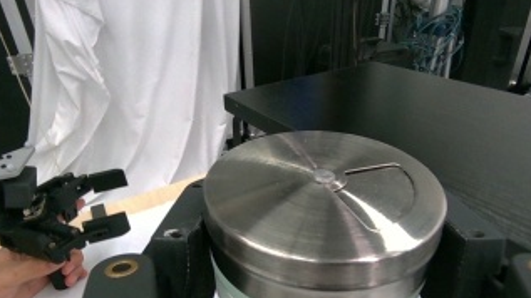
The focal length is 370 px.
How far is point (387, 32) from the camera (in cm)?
232.1
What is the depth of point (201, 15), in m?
1.633
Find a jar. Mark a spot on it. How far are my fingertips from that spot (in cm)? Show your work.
Where the fingertips would meet: at (304, 202), depth ≈ 11.2 cm
Jar: at (327, 203), depth ≈ 7.4 cm
Ahead = object depth - fingertip depth = 7.4 - 11.2 = -3.8 cm
Right of the fingertips ≈ 0.2 cm
Down from the fingertips ≈ -0.2 cm
Straight-line distance = √(ahead² + right² + down²) = √((-3.8)² + 0.2² + (-0.2)²) = 3.8 cm
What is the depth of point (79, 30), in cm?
140.9
